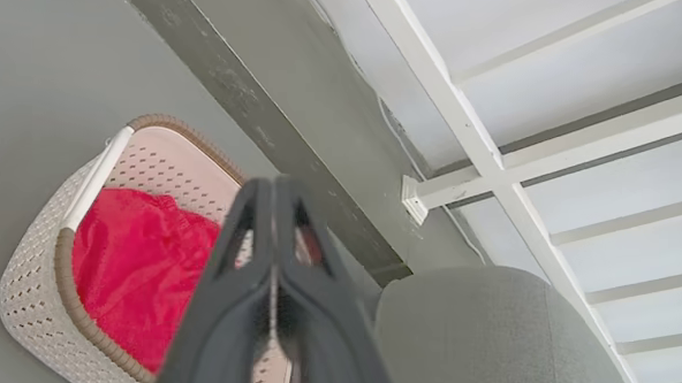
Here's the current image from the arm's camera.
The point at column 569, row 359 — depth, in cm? About 66 cm.
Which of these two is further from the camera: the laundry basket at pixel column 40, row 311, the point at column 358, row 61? The point at column 358, row 61.
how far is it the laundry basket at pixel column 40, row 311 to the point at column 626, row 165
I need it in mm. About 1119 mm.
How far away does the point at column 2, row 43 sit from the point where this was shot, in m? About 0.52 m.
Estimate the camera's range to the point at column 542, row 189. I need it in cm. About 126 cm.
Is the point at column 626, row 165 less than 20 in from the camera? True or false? False.
